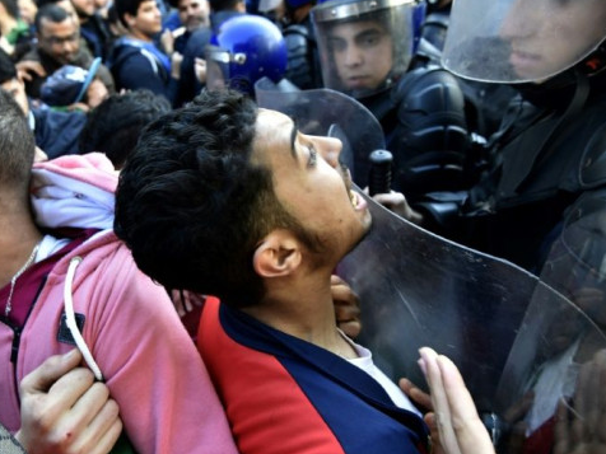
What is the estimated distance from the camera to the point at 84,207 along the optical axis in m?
1.38

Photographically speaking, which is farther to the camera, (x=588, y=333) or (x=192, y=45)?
(x=192, y=45)

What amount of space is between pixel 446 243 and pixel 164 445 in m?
0.71

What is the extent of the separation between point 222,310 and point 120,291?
267 mm

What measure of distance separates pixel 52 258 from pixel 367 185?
1149 millimetres

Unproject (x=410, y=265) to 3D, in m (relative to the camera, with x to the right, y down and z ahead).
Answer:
(0.25, 0.09, 1.33)

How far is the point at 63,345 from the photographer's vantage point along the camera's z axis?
49.2 inches

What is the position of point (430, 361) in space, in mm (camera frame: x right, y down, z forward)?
(230, 244, 1039)

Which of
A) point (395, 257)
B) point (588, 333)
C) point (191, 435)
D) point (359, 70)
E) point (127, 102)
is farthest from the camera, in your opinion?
point (359, 70)

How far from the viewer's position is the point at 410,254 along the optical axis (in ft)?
4.32

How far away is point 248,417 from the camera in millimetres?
1199

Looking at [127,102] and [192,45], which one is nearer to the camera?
[127,102]

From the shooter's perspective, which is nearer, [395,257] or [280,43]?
[395,257]

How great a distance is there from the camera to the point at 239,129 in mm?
1230

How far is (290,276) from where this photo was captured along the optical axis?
4.26ft

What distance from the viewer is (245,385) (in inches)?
48.2

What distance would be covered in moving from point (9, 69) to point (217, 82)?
4.07ft

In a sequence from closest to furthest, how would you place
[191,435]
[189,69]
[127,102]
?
[191,435], [127,102], [189,69]

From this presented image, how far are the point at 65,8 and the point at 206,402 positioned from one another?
14.8ft

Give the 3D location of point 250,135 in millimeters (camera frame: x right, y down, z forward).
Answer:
(-121, -208, 1233)

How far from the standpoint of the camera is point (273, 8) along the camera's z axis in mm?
5864

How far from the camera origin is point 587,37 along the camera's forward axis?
1566mm

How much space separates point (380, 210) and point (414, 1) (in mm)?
1911
